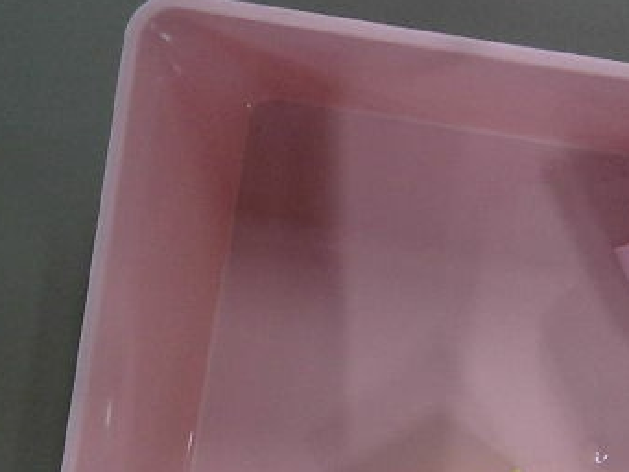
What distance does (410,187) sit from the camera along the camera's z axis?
1.064ft

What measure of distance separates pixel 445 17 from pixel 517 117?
0.058m

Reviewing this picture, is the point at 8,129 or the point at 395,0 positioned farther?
the point at 8,129

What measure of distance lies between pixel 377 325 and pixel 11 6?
0.635ft

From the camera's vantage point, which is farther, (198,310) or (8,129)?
(8,129)

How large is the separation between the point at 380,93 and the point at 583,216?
0.090 metres

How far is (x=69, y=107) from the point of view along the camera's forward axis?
1.150 feet

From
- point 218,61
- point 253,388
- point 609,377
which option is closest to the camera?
point 218,61

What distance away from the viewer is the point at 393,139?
32.5 cm

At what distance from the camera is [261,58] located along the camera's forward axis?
0.278 meters

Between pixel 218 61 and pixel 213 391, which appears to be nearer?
pixel 218 61

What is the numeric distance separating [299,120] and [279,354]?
91 millimetres

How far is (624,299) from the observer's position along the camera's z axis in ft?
1.022

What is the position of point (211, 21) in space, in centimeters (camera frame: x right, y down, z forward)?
(-2.8, -5.9, 24.2)

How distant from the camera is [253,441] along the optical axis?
334 mm

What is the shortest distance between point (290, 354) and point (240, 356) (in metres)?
0.020

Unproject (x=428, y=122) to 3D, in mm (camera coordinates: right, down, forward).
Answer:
(43, -42, 323)

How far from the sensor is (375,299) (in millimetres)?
326

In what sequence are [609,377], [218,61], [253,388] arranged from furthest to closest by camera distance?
1. [253,388]
2. [609,377]
3. [218,61]

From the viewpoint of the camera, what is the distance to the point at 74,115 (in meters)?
0.350

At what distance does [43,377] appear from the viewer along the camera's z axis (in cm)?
35.2

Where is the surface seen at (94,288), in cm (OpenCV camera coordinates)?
(-6.1, 1.5, 24.0)

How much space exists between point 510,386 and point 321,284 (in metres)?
0.081
